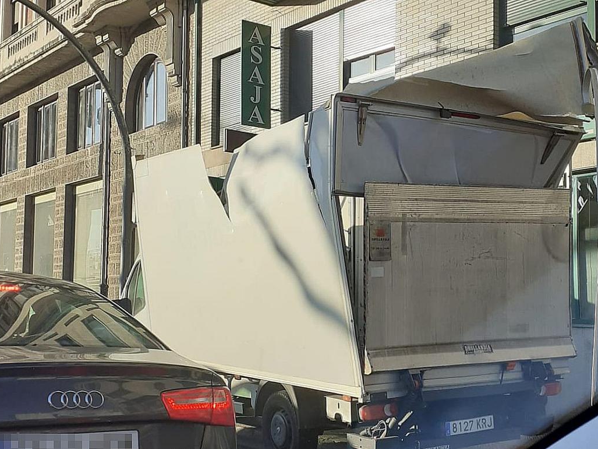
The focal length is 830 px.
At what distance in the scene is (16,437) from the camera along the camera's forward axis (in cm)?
292

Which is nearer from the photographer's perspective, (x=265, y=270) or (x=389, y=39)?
(x=265, y=270)

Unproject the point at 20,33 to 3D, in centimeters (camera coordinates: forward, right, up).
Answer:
(2515, -851, 582)

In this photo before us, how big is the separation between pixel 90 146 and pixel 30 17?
6.75m

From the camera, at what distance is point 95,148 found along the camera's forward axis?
70.5 feet

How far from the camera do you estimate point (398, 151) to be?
246 inches

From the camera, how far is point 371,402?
5.63m

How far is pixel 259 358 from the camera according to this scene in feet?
21.6

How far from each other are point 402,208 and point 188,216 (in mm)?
2358

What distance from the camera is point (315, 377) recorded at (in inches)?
235

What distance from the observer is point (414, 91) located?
20.1 ft

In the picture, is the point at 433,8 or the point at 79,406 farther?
the point at 433,8

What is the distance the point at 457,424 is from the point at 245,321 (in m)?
1.86

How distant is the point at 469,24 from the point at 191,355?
270 inches

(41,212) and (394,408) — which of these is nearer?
(394,408)

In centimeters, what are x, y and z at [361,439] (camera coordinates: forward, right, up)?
(590, 44, -152)

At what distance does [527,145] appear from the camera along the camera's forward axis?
277 inches

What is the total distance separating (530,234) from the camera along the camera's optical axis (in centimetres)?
644

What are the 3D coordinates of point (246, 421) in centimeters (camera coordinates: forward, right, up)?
(727, -46, -173)

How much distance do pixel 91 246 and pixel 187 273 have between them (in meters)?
14.8

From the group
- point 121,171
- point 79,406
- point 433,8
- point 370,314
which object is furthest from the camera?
point 121,171

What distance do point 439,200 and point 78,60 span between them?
61.8 feet

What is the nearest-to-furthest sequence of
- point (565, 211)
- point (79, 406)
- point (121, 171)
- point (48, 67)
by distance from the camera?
point (79, 406)
point (565, 211)
point (121, 171)
point (48, 67)
